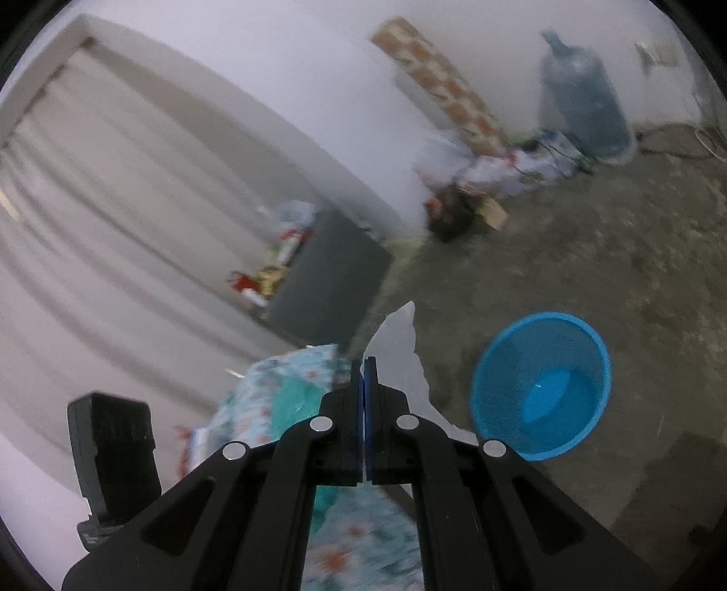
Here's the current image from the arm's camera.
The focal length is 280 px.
3D distance between point column 319, row 355 and point column 163, row 474: 142.1cm
viewer distance to point column 493, row 432: 40.2cm
point column 209, row 248 distance from viewpoint: 118.5cm
z offset point column 429, row 109 from point column 351, row 68: 16.2cm
